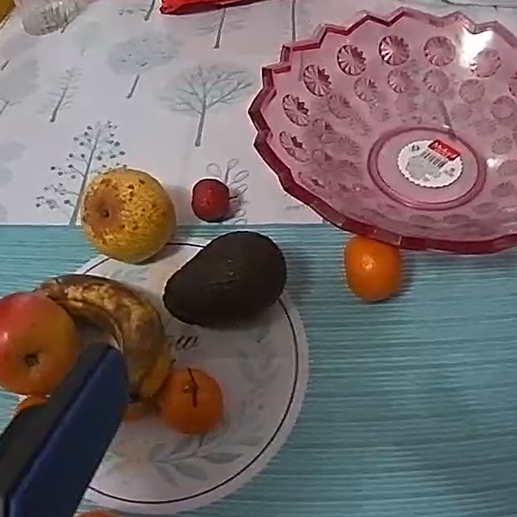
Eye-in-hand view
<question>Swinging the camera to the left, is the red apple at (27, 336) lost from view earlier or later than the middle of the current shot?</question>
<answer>later</answer>
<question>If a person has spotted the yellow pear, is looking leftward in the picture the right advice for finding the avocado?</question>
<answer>no</answer>
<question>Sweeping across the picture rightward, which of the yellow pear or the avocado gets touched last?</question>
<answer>the avocado</answer>
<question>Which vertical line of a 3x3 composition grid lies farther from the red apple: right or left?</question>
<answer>right</answer>
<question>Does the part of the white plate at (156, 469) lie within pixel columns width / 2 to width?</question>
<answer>no</answer>
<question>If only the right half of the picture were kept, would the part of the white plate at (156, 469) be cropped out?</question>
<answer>yes</answer>
